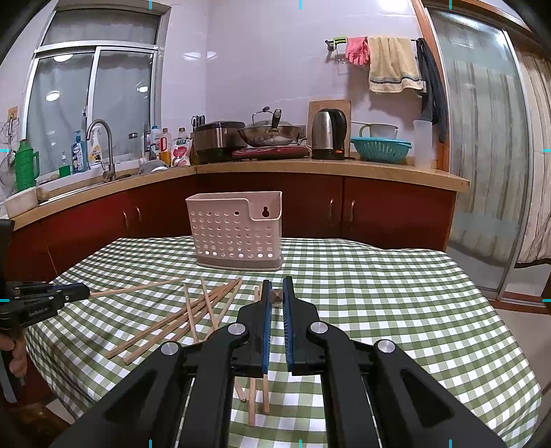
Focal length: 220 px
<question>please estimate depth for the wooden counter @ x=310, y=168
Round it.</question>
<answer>By my estimate, the wooden counter @ x=310, y=168 is 0.70 meters from the camera.</answer>
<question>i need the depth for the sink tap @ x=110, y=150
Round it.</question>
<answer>The sink tap @ x=110, y=150 lies at roughly 0.93 meters from the camera.</answer>
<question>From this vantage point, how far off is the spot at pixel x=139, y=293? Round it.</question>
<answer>Seen from the camera, the spot at pixel x=139, y=293 lies at a depth of 0.34 meters.</answer>
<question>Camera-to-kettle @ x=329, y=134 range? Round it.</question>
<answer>From the viewpoint of this photo, the kettle @ x=329, y=134 is 0.83 meters away.</answer>
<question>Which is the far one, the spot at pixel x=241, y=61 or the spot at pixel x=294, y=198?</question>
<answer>Between the spot at pixel x=241, y=61 and the spot at pixel x=294, y=198, the object deeper in the scene is the spot at pixel x=241, y=61.</answer>
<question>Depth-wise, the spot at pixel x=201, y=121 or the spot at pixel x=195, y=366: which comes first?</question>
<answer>Of the spot at pixel x=201, y=121 and the spot at pixel x=195, y=366, the camera is closer to the spot at pixel x=195, y=366.</answer>
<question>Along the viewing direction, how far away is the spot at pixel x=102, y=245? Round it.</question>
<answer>The spot at pixel x=102, y=245 has a depth from the camera of 0.64 meters.</answer>
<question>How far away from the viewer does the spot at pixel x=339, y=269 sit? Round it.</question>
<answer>The z-distance from the camera to the spot at pixel x=339, y=269 is 0.41 meters.</answer>
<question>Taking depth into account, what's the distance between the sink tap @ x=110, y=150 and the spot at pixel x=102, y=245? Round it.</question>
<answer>Going straight from the sink tap @ x=110, y=150 to the spot at pixel x=102, y=245 covers 0.65 meters.</answer>
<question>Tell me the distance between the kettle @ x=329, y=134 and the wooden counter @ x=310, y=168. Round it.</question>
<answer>The estimated distance from the wooden counter @ x=310, y=168 to the kettle @ x=329, y=134 is 0.26 meters.</answer>
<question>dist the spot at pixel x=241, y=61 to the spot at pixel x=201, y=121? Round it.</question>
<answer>The spot at pixel x=241, y=61 and the spot at pixel x=201, y=121 sit about 0.61 meters from each other.</answer>
